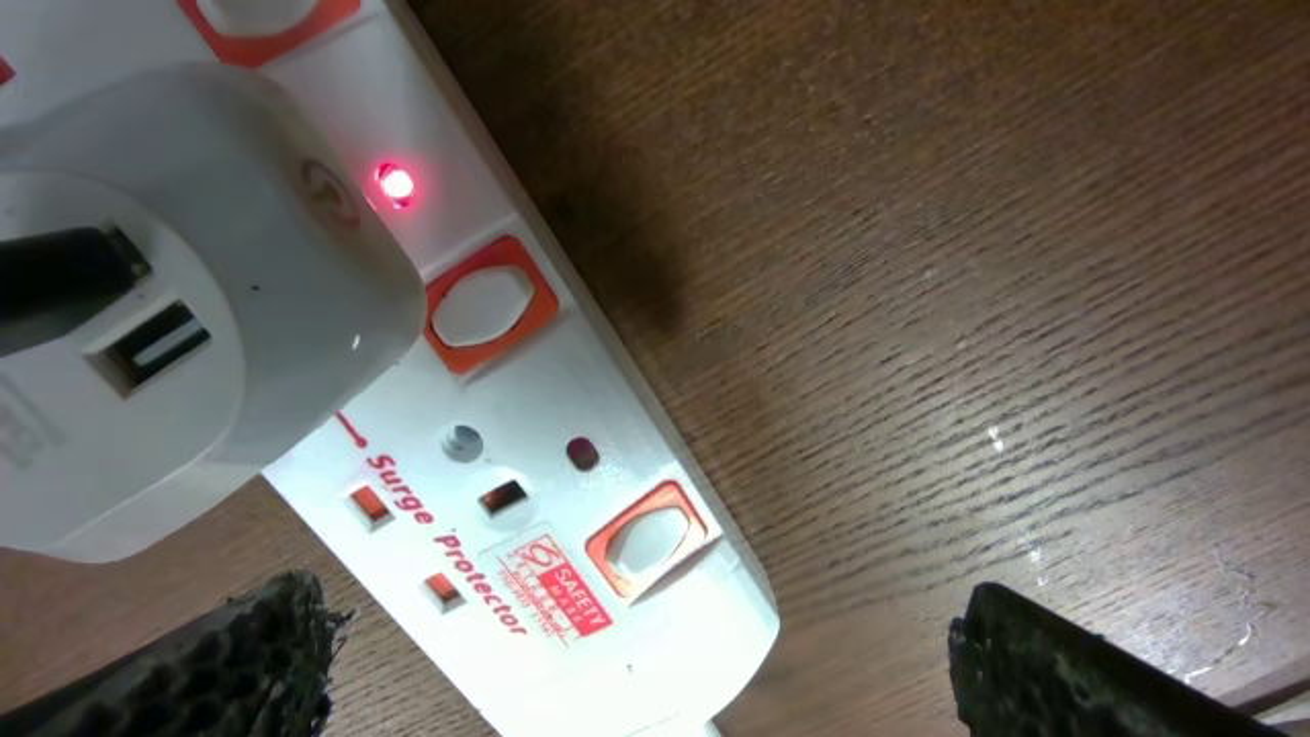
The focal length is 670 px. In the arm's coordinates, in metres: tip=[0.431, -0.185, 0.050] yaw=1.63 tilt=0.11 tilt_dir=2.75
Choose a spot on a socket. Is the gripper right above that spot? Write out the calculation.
Socket: at (613, 471)
Spot straight below the gripper: (641, 497)
Offset right in the image ≈ -0.006 m
Offset up in the image ≈ 0.005 m
Image right, in the arm's axes = (cos(yaw), sin(yaw)) = (cos(1.63), sin(1.63)) = (-0.059, 0.998)
Image up, in the arm's axes = (-sin(yaw), cos(yaw)) = (-0.998, -0.059)
Move = offset right · image right + offset up · image up = -0.006 · (-0.059, 0.998) + 0.005 · (-0.998, -0.059) = (-0.005, -0.006) m
New position = tip + move = (0.431, -0.185) + (-0.005, -0.006) = (0.426, -0.191) m
Length of the move = √((-0.005)² + (-0.006)²) = 0.008 m
Lined up (within 0.02 m)? 0.008 < 0.02, so yes
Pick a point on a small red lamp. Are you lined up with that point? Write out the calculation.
Small red lamp: at (394, 185)
Spot straight below the gripper: (641, 497)
Offset right in the image ≈ -0.039 m
Offset up in the image ≈ 0.056 m
Image right, in the arm's axes = (cos(yaw), sin(yaw)) = (cos(1.63), sin(1.63)) = (-0.059, 0.998)
Image up, in the arm's axes = (-sin(yaw), cos(yaw)) = (-0.998, -0.059)
Move = offset right · image right + offset up · image up = -0.039 · (-0.059, 0.998) + 0.056 · (-0.998, -0.059) = (-0.054, -0.042) m
New position = tip + move = (0.431, -0.185) + (-0.054, -0.042) = (0.377, -0.227) m
Length of the move = √((-0.054)² + (-0.042)²) = 0.068 m
Lined up (within 0.02 m)? 0.068 ≥ 0.02, so no
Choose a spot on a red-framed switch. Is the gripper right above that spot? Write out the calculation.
Red-framed switch: at (482, 308)
Spot straight below the gripper: (641, 497)
Offset right in the image ≈ -0.027 m
Offset up in the image ≈ 0.037 m
Image right, in the arm's axes = (cos(yaw), sin(yaw)) = (cos(1.63), sin(1.63)) = (-0.059, 0.998)
Image up, in the arm's axes = (-sin(yaw), cos(yaw)) = (-0.998, -0.059)
Move = offset right · image right + offset up · image up = -0.027 · (-0.059, 0.998) + 0.037 · (-0.998, -0.059) = (-0.035, -0.029) m
New position = tip + move = (0.431, -0.185) + (-0.035, -0.029) = (0.396, -0.214) m
Length of the move = √((-0.035)² + (-0.029)²) = 0.045 m
Lined up (within 0.02 m)? 0.045 ≥ 0.02, so no
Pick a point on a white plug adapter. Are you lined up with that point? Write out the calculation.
White plug adapter: at (142, 351)
Spot straight below the gripper: (641, 497)
Offset right in the image ≈ -0.059 m
Offset up in the image ≈ 0.041 m
Image right, in the arm's axes = (cos(yaw), sin(yaw)) = (cos(1.63), sin(1.63)) = (-0.059, 0.998)
Image up, in the arm's axes = (-sin(yaw), cos(yaw)) = (-0.998, -0.059)
Move = offset right · image right + offset up · image up = -0.059 · (-0.059, 0.998) + 0.041 · (-0.998, -0.059) = (-0.037, -0.061) m
New position = tip + move = (0.431, -0.185) + (-0.037, -0.061) = (0.394, -0.246) m
Length of the move = √((-0.037)² + (-0.061)²) = 0.071 m
Lined up (within 0.02 m)? 0.071 ≥ 0.02, so no
